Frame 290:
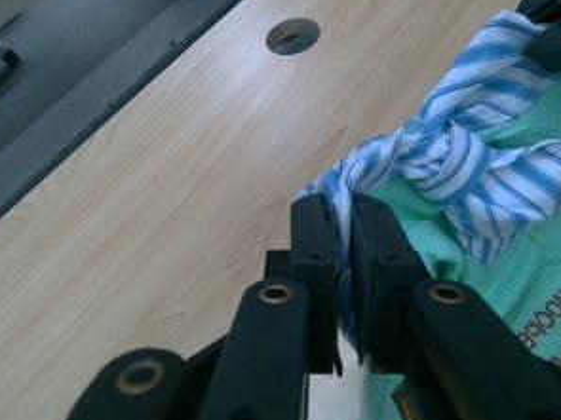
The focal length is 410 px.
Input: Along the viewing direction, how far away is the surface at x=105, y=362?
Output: 0.256 meters
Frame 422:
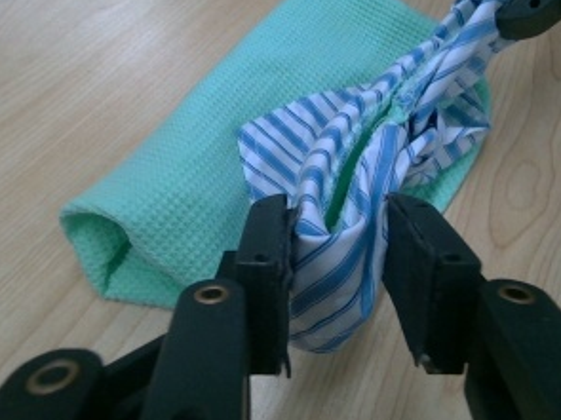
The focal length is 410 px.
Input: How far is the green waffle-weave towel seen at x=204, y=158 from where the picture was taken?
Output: 0.145 meters
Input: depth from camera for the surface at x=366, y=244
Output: 0.093 meters
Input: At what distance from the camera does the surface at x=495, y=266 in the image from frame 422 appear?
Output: 0.149 meters
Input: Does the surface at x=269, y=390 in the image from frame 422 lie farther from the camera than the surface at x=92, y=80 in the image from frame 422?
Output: No
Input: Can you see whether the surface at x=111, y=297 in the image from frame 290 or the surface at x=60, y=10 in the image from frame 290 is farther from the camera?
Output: The surface at x=60, y=10 in the image from frame 290
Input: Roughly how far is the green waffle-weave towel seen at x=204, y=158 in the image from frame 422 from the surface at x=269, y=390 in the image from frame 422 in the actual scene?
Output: 0.080 meters
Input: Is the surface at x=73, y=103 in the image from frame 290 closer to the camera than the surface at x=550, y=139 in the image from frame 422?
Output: No
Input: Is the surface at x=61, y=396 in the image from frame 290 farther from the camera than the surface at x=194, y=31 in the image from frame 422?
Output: Yes
